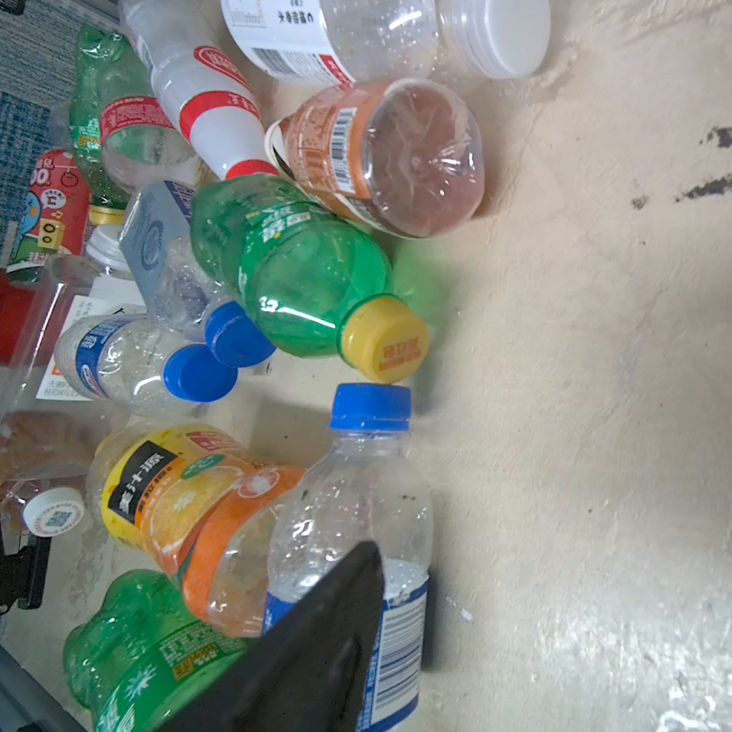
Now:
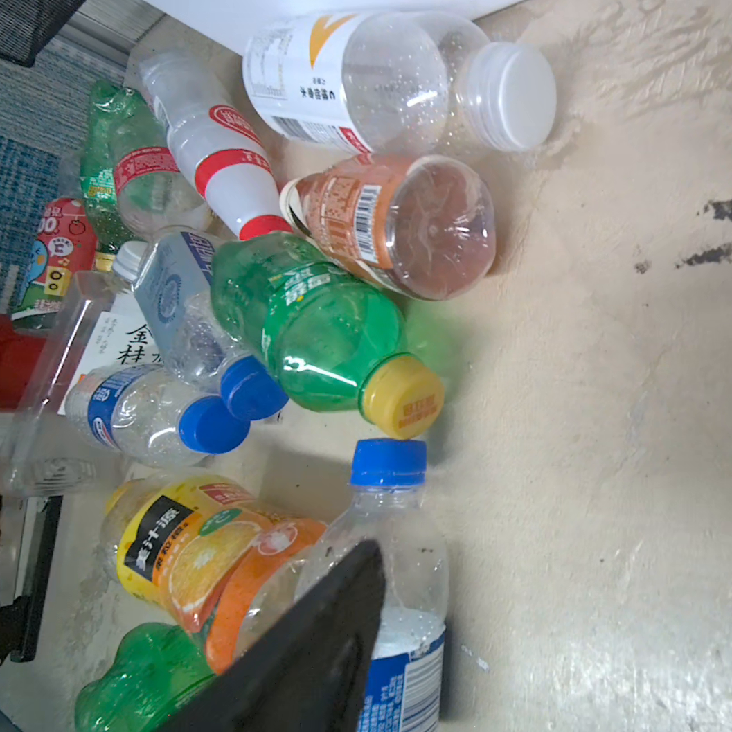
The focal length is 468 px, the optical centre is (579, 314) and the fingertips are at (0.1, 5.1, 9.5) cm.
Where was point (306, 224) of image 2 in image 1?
[288, 162]
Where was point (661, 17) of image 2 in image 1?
out of view
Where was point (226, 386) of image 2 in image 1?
[209, 331]
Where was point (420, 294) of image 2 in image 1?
[402, 230]
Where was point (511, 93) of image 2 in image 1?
[498, 9]
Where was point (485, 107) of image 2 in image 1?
[471, 26]
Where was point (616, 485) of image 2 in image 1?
[607, 433]
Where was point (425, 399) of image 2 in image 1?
[408, 342]
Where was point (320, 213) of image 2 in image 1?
[298, 144]
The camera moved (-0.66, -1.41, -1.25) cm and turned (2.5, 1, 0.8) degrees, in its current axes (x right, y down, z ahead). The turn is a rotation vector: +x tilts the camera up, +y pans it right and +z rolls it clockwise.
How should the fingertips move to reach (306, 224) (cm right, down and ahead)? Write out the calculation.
In image 1: (288, 162)
Lens distortion: small, but non-square pixels can throw off triangulation
Depth: about 24.3 cm
Right of the camera: about -14.2 cm
Down from the camera: about -4.4 cm
Offset = (right, down, depth) - fingertips = (-14.2, -4.4, 24.3) - (0.1, 5.1, 9.5) = (-14.3, -9.5, 14.8) cm
Would the fingertips close on that exact spot? no
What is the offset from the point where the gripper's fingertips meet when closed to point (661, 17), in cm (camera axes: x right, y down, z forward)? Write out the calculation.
In image 1: out of view, so can't triangulate
Depth: about 21.1 cm
Right of the camera: about 3.7 cm
Down from the camera: about -12.5 cm
Offset = (right, down, depth) - fingertips = (3.7, -12.5, 21.1) - (0.1, 5.1, 9.5) = (3.6, -17.6, 11.6) cm
Would the fingertips close on that exact spot? no
